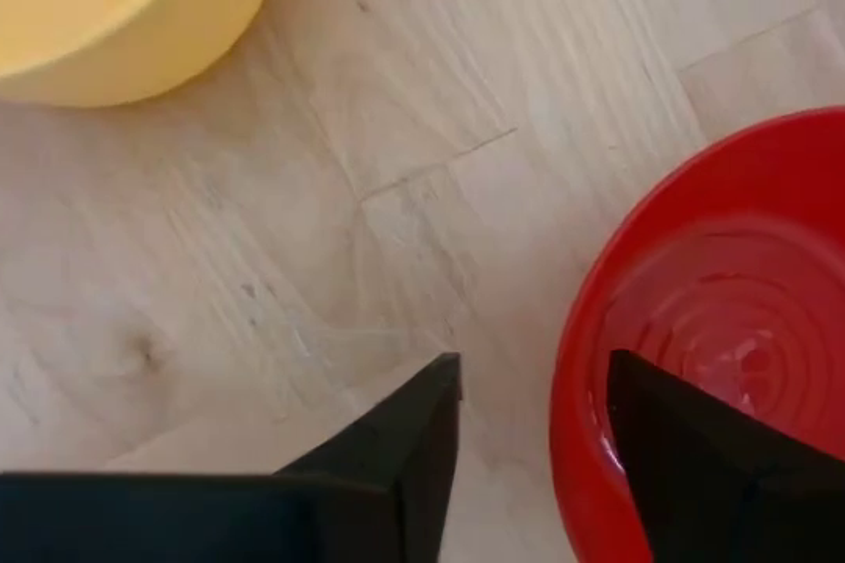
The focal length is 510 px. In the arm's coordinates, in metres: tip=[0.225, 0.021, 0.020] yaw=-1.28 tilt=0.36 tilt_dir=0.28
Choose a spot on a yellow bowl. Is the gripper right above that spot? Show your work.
Yellow bowl: at (83, 53)
Where the gripper would land: (519, 353)
Gap right in the image ≈ -0.081 m
Gap up in the image ≈ 0.060 m
Image right, in the arm's axes = (cos(yaw), sin(yaw)) = (cos(-1.28), sin(-1.28)) = (0.287, -0.958)
Image up, in the arm's axes = (-sin(yaw), cos(yaw)) = (0.958, 0.287)
Move = gap right × image right + gap up × image up = -0.081 × (0.287, -0.958) + 0.060 × (0.958, 0.287) = (0.034, 0.095) m
Goal = tip + move = (0.225, 0.021) + (0.034, 0.095) = (0.259, 0.116) m
Length of the move = √(0.034² + 0.095²) = 0.101 m
Lined up (within 0.02 m)? 0.101 ≥ 0.02, so no
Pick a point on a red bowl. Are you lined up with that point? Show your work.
Red bowl: at (783, 280)
Where the gripper would land: (519, 353)
Gap right in the image ≈ 0.069 m
Gap up in the image ≈ 0.020 m
Image right, in the arm's axes = (cos(yaw), sin(yaw)) = (cos(-1.28), sin(-1.28)) = (0.287, -0.958)
Image up, in the arm's axes = (-sin(yaw), cos(yaw)) = (0.958, 0.287)
Move = gap right × image right + gap up × image up = 0.069 × (0.287, -0.958) + 0.020 × (0.958, 0.287) = (0.039, -0.060) m
Goal = tip + move = (0.225, 0.021) + (0.039, -0.060) = (0.264, -0.039) m
Length of the move = √(0.039² + (-0.060)²) = 0.072 m
Lined up (within 0.02 m)? 0.072 ≥ 0.02, so no
